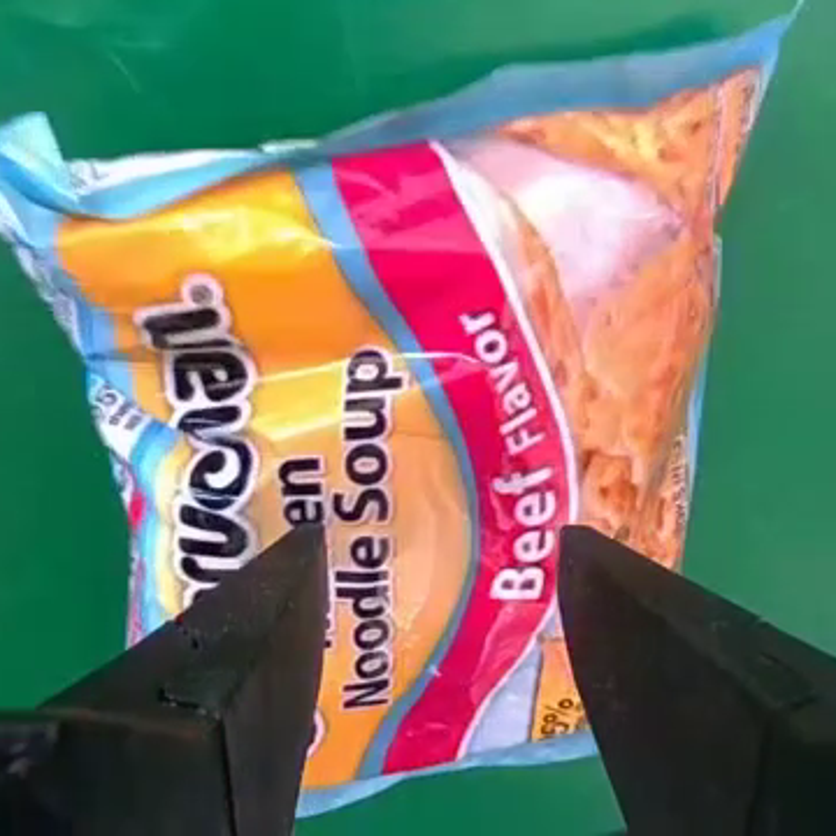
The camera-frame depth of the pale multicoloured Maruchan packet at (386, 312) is 4 inches.
